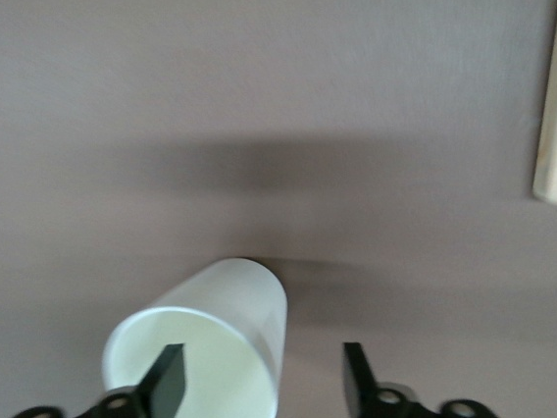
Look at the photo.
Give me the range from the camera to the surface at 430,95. Roughly 0.189 metres.
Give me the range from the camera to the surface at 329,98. Roughly 0.199 metres.
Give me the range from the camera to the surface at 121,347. Roughly 0.166 metres.
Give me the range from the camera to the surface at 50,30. Roughly 0.220 metres.
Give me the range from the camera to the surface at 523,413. Roughly 0.218 metres.
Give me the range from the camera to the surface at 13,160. Roughly 0.245 metres.
